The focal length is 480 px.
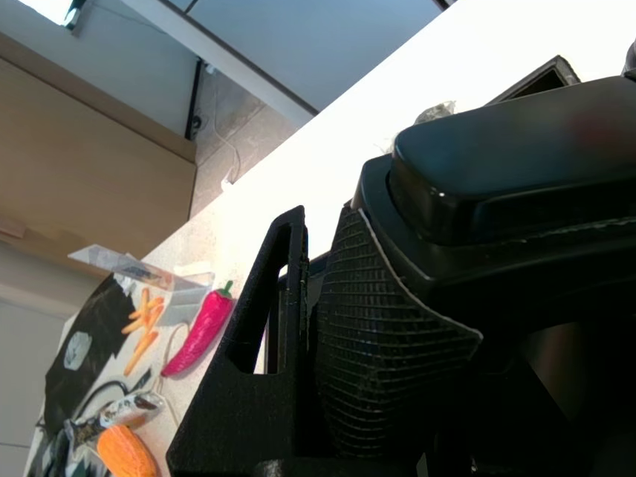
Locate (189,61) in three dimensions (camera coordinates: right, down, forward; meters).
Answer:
(-1.051, -1.450, 3.951)

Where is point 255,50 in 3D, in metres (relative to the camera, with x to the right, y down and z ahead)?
(-0.239, -0.724, 1.862)

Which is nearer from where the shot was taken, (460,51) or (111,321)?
(460,51)

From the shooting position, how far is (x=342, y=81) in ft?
6.502

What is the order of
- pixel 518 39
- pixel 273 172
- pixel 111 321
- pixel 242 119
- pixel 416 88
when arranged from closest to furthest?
pixel 518 39, pixel 416 88, pixel 273 172, pixel 111 321, pixel 242 119

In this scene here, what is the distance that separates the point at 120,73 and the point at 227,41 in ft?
6.112

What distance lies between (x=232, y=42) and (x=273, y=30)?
0.166 metres

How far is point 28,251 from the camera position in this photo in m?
2.202

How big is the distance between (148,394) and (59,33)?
3245mm

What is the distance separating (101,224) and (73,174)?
30.4 centimetres

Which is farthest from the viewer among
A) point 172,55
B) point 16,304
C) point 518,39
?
point 172,55

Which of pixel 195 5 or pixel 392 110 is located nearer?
pixel 392 110

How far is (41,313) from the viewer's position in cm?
200.6

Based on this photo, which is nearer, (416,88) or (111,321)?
(416,88)

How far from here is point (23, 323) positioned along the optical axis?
1928 millimetres

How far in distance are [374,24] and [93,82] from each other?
2.125m

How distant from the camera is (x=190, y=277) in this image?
690mm

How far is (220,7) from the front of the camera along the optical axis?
1.712m

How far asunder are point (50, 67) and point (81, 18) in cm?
74.0

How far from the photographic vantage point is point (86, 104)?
2.865 m

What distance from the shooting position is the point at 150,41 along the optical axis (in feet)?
12.191

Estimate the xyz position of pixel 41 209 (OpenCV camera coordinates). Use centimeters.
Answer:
(-137.0, -14.4, 235.3)

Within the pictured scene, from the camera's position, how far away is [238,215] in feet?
2.193
